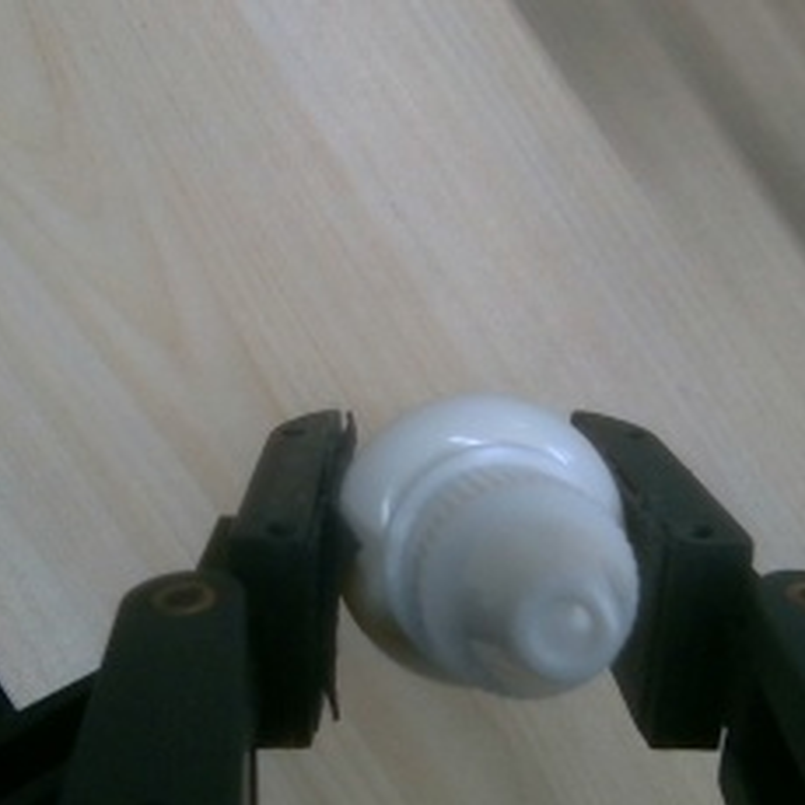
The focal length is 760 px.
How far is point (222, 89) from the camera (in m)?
0.150
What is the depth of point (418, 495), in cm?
7.6
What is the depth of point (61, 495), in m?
0.145
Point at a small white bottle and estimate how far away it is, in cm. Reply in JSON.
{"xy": [491, 586], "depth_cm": 6.6}
